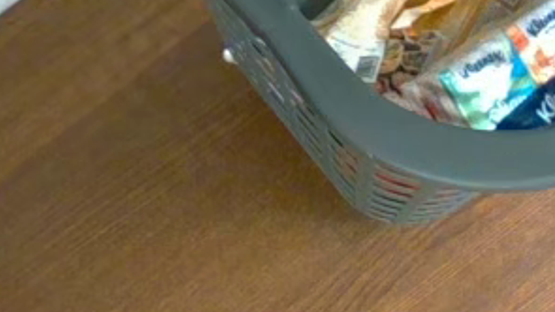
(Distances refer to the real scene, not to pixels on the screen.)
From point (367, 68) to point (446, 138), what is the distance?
0.866 feet

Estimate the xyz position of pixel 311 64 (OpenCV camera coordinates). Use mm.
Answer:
(10, -30, 211)

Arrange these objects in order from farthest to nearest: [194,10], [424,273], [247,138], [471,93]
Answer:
[194,10], [247,138], [424,273], [471,93]

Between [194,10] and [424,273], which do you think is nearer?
[424,273]

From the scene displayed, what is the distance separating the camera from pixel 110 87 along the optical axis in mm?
532

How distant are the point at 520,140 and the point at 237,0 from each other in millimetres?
105

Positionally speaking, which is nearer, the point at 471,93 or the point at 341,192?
the point at 471,93

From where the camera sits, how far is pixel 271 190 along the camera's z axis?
490 mm

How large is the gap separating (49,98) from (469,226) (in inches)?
14.36

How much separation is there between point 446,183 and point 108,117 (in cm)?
38.4

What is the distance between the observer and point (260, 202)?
1.597 ft

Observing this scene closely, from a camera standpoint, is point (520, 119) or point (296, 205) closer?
point (520, 119)

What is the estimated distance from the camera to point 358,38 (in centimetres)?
45.2

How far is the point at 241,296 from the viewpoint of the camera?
0.461 metres

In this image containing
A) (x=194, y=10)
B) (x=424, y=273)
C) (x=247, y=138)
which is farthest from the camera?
(x=194, y=10)

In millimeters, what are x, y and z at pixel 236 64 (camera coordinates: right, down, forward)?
(-36, -76, 522)

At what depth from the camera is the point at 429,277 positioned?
45.9cm

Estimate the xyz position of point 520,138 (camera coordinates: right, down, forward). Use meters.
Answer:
(0.072, -0.005, 0.198)

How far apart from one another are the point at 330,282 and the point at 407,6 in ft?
0.677

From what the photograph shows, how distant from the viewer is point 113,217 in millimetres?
489

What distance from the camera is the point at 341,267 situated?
0.465 m

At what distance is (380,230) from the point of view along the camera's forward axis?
47.3cm

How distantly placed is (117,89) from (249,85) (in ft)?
0.381
